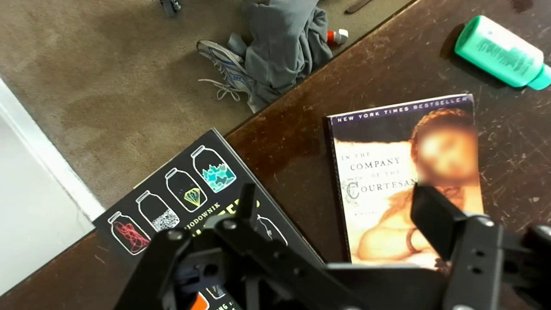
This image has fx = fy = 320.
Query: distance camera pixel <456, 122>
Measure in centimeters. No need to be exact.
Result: 31 centimeters, roughly.
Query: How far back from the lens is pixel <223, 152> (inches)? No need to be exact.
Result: About 12 inches from the camera.
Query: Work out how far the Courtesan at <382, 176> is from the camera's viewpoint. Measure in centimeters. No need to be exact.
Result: The camera is 31 centimeters from the Courtesan at <382, 176>.
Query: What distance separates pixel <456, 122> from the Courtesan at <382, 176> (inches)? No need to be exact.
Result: They're about 3 inches apart.
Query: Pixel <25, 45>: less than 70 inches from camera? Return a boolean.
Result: True
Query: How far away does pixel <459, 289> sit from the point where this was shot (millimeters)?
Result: 76 millimeters.
